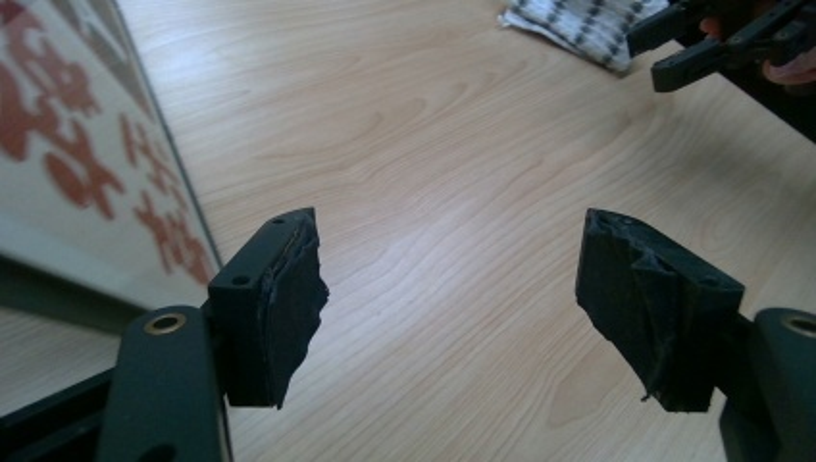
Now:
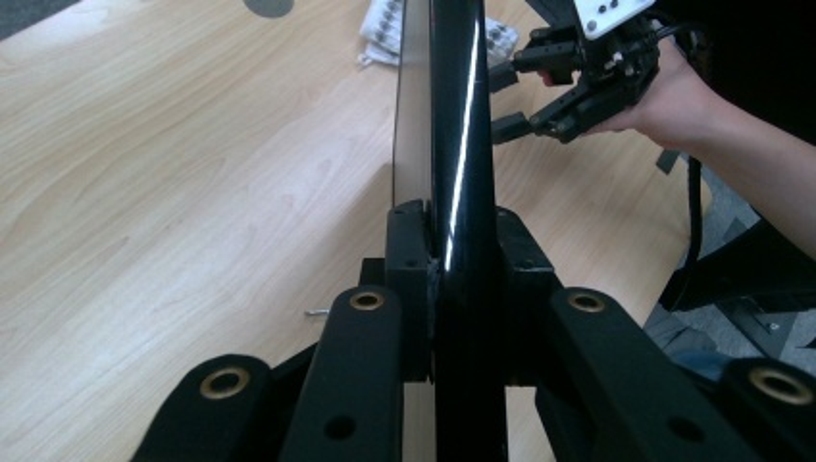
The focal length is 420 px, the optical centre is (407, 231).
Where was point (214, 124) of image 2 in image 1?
[355, 32]
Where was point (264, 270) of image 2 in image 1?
[387, 154]
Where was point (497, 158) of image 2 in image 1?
[643, 125]
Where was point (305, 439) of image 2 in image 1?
on the gripper
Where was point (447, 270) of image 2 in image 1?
moved
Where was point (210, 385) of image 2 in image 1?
on the gripper
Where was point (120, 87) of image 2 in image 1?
out of view
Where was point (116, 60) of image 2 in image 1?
out of view
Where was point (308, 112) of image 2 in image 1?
[447, 46]
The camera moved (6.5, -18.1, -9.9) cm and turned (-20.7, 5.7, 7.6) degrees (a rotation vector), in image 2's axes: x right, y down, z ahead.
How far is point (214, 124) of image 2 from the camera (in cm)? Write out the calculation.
Match in image 1: (355, 32)
Lens distortion: small
With the camera's turn undone = (355, 32) rotated by (20.7, -5.7, -7.6) degrees = (242, -197)
Parallax in y = -197 - 124 = -321 px
Pixels from centre = -197 - 231 = -428 px
Depth = (focal length * move down - pixels from centre * move ahead) / parallax = (420 * (-18.1) - (-428) * (-9.9)) / (-321) = (-7602 - 4237.2) / (-321) = -11839.2 / (-321) = 36.9 cm
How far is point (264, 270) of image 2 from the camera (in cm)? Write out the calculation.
Match in image 1: (387, 154)
Lens distortion: small
With the camera's turn undone = (387, 154) rotated by (20.7, -5.7, -7.6) degrees = (315, -17)
Parallax in y = -17 - 270 = -287 px
Pixels from centre = -17 - 231 = -248 px
Depth = (focal length * move down - pixels from centre * move ahead) / parallax = (420 * (-18.1) - (-248) * (-9.9)) / (-287) = (-7602 - 2455.2) / (-287) = -10057.2 / (-287) = 35.0 cm
